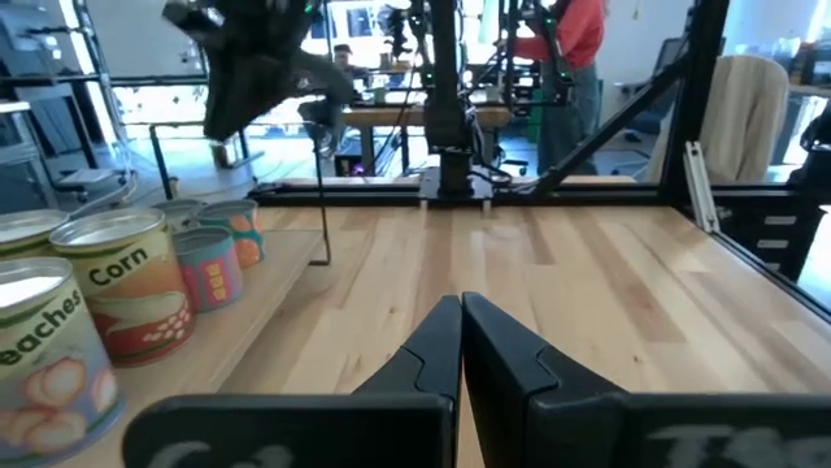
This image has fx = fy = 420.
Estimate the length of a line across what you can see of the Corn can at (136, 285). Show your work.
Actual size ≈ 11.5 cm
Endpoints: (100, 213), (170, 352)
Size in pixels = √((170 - 100)² + (352 - 213)²) = 156 px
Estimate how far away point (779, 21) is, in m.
3.271
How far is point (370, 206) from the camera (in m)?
0.741
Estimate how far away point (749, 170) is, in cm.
197.5
